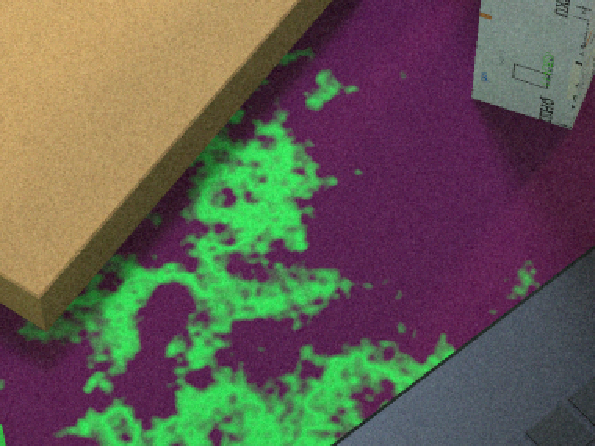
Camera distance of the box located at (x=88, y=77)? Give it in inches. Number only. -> 29.4
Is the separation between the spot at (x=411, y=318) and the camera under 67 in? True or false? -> True.
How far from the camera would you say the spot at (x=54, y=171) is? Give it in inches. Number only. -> 28.5
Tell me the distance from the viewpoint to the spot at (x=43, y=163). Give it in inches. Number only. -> 28.6
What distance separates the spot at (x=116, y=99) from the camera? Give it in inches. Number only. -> 29.1
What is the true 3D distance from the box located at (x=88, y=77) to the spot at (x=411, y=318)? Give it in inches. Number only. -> 5.7
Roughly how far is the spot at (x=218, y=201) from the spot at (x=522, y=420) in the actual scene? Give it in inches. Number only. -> 5.5
